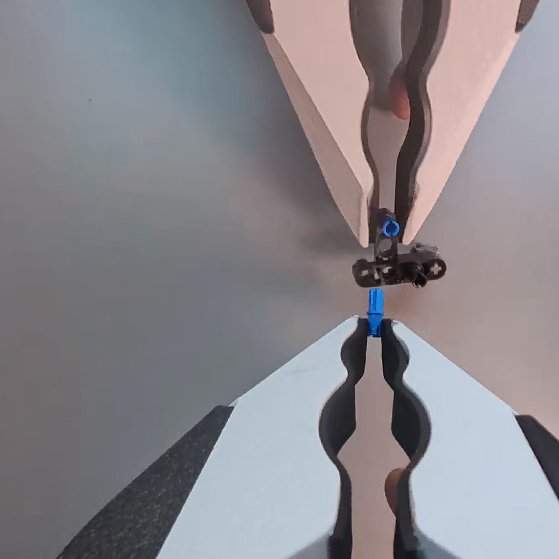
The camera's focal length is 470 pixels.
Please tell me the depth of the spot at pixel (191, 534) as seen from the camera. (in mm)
~68 millimetres.
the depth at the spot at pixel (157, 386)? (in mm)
~171 millimetres.
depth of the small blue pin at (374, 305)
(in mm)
~139 millimetres.
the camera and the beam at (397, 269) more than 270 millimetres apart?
No.
